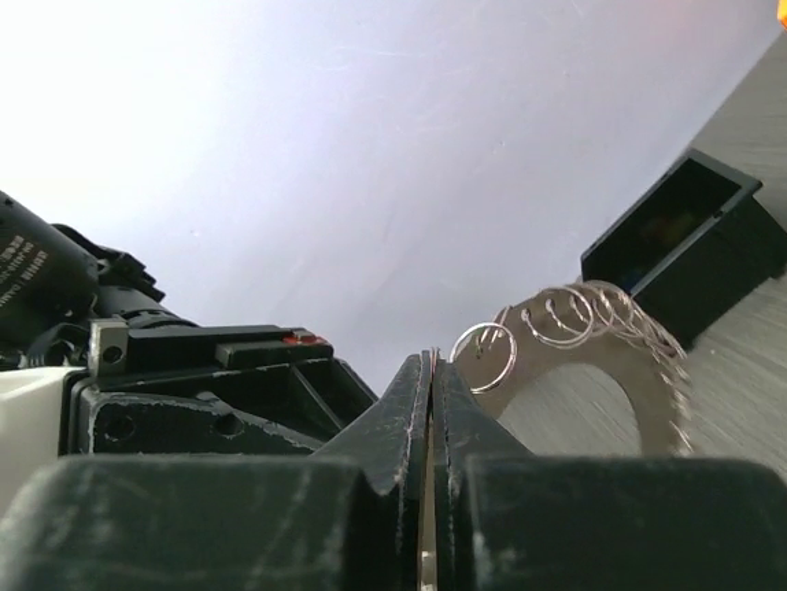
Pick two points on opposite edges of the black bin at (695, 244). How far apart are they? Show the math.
Real size ≈ 12.8 cm
Opposite edges: (641, 199), (740, 299)
Size in the image = √((740 - 641)² + (299 - 199)²) = 141 px
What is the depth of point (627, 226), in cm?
50.9
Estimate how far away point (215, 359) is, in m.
0.211
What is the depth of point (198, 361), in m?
0.206
